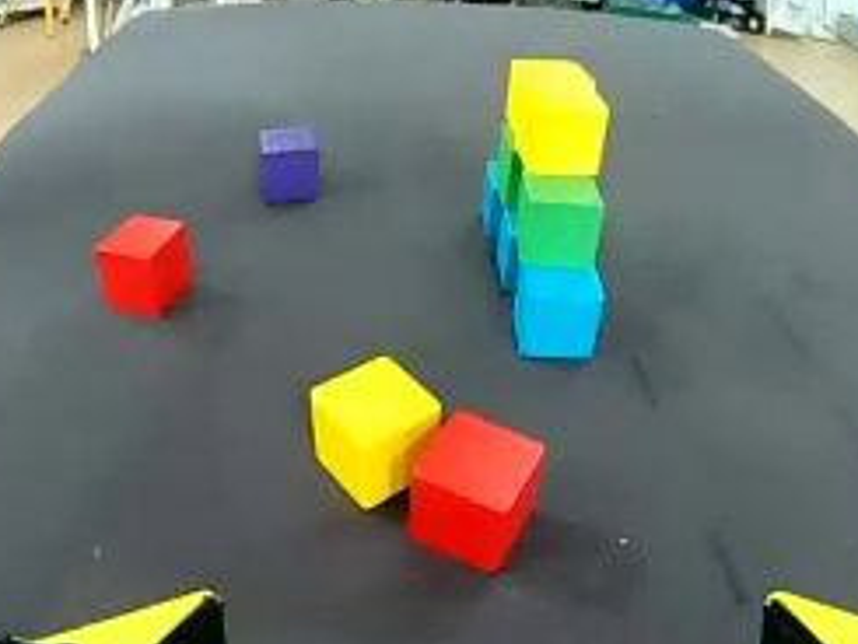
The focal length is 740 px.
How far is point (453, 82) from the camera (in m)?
0.54
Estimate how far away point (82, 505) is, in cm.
20.8
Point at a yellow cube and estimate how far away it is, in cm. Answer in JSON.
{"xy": [376, 414], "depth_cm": 21.6}
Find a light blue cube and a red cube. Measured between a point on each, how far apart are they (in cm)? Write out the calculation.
Light blue cube: pixel (562, 299), depth ≈ 28.2 cm
Red cube: pixel (478, 477), depth ≈ 20.3 cm
Difference across the image ≈ 6.1 cm
Depth difference = 28.2 − 20.3 = 7.9 cm
Distance = √(difference across the image² + depth difference²) = √(6.1² + 7.9²) = 10.0 cm
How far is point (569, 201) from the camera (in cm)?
27.6
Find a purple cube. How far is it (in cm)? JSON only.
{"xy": [281, 145], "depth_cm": 35.8}
